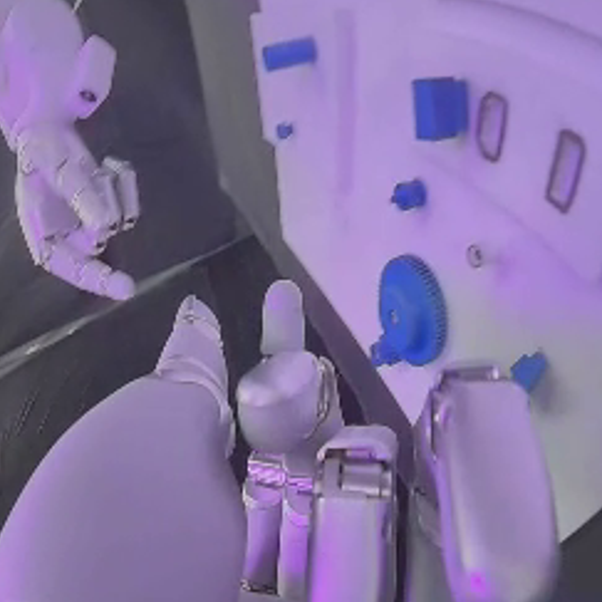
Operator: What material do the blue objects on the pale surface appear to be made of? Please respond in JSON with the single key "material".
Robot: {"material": "plastic"}
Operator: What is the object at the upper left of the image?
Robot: A robotic hand
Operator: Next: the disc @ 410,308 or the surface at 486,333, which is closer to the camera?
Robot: the surface at 486,333
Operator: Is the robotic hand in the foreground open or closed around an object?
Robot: The hand in the foreground appears to be open, with no object visible in its grasp.
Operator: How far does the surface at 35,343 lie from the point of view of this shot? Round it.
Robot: around 110 cm
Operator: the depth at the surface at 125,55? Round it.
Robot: around 86 cm
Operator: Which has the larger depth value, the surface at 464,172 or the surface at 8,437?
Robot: the surface at 8,437
